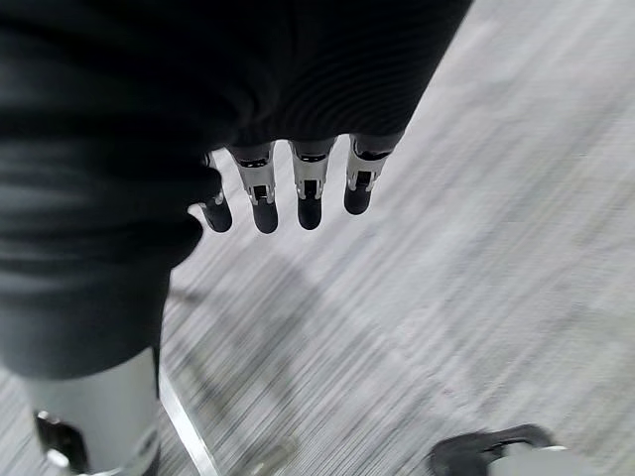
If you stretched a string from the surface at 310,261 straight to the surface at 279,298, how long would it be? 9.8 cm
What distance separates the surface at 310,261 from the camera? 63.4 cm
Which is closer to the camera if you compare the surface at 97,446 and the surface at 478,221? the surface at 97,446
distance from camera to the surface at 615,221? 52.5 cm
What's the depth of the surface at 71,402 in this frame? 7.4 cm
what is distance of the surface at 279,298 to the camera 63.3 cm
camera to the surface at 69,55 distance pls 3.6 cm
